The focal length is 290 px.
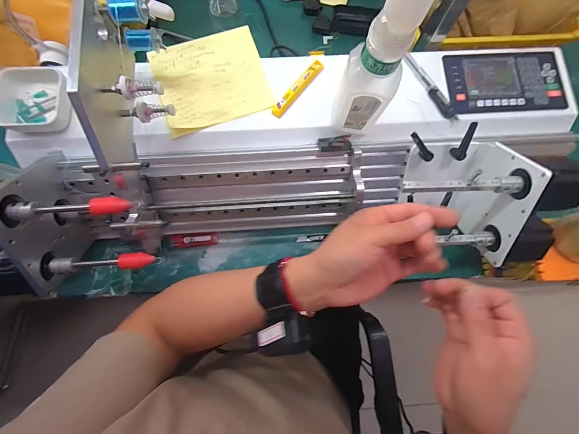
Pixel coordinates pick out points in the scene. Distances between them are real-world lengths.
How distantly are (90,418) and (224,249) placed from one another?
27.3 centimetres

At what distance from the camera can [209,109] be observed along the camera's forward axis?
1.316 ft

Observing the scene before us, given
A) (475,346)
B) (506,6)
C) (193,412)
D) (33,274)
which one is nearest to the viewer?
(475,346)

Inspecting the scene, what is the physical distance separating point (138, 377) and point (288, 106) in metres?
0.38

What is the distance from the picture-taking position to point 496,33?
1.729ft

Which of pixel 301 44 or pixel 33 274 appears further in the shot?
pixel 301 44

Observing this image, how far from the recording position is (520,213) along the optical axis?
34.2 cm

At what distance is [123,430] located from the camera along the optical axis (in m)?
0.24

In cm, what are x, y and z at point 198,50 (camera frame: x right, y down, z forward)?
(-13.0, -23.8, 41.4)

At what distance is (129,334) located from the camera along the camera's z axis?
0.33 m

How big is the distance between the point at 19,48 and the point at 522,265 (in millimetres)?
858

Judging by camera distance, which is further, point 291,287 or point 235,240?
point 235,240

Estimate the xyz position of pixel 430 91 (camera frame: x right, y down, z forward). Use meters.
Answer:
(0.199, -0.179, 0.410)

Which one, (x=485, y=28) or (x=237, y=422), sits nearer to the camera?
(x=237, y=422)

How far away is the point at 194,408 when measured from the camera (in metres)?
0.29

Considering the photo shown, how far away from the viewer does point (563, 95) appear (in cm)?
41.4

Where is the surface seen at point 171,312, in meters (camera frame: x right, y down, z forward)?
(-0.140, 0.113, 0.343)

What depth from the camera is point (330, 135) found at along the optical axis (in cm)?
40.7

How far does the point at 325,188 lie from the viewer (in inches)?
17.31

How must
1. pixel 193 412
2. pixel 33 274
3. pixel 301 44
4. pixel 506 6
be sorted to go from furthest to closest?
pixel 301 44
pixel 506 6
pixel 33 274
pixel 193 412

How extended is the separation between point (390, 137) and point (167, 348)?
1.313 ft

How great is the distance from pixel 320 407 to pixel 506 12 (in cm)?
69.1

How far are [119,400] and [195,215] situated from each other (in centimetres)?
23.9
